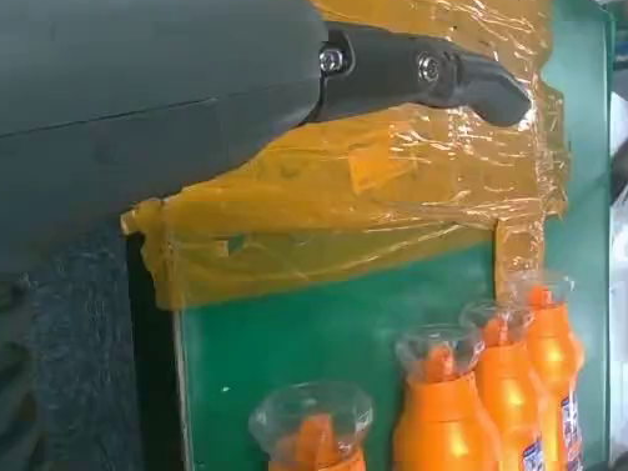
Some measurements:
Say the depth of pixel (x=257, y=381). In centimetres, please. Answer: approx. 29.3 centimetres
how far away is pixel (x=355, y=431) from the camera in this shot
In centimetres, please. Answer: approx. 27.3 centimetres
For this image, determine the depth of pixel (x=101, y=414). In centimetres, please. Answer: approx. 114.3 centimetres
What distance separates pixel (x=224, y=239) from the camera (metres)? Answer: approx. 0.274 metres
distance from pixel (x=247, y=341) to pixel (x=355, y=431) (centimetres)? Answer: approx. 7.3 centimetres
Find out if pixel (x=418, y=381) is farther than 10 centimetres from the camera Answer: yes
